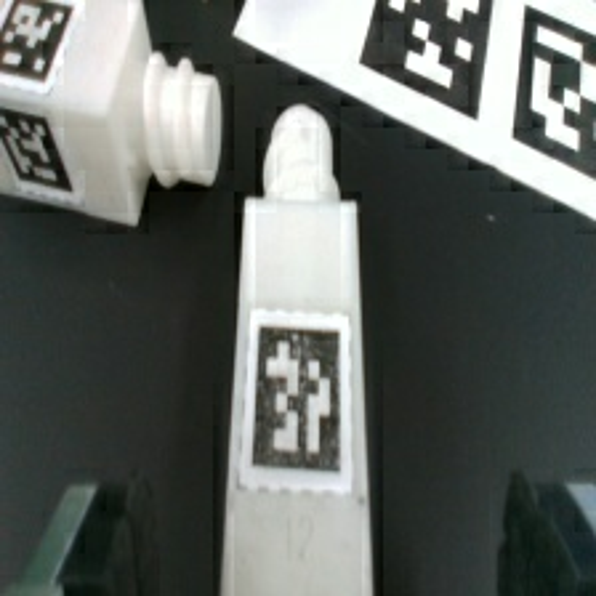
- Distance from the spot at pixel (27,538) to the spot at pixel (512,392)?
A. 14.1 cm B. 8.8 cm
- A. 14.1 cm
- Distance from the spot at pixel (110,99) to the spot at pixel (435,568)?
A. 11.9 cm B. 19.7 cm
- A. 11.9 cm
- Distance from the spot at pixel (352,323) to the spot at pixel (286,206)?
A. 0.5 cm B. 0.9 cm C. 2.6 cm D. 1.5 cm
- C. 2.6 cm
